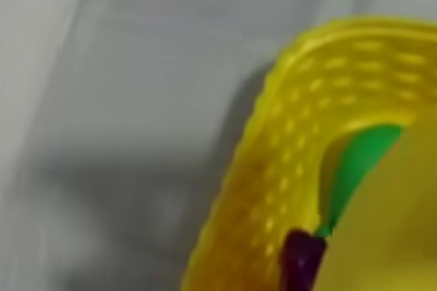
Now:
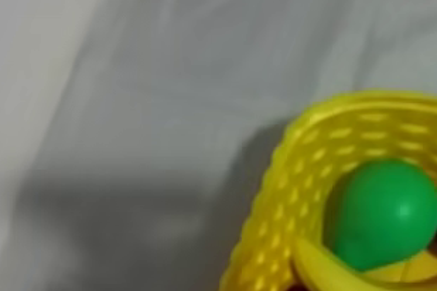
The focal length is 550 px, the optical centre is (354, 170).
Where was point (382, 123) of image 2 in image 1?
[377, 52]
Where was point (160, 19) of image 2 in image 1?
out of view
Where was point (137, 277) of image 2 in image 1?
[137, 220]
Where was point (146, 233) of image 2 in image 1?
[145, 175]
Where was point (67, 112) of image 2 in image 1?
[66, 60]
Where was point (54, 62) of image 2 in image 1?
[52, 12]
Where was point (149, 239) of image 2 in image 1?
[148, 181]
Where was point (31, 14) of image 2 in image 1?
out of view
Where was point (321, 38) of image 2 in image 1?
out of view
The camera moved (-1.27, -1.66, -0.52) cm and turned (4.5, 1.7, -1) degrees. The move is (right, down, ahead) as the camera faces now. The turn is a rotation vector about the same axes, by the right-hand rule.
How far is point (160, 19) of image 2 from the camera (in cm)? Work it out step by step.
Same point in image 1: out of view, so can't triangulate
Depth ~ 47.3 cm
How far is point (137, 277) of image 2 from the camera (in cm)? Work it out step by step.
Same point in image 1: (137, 220)
Lens distortion: too large to triangulate
Depth ~ 40.0 cm
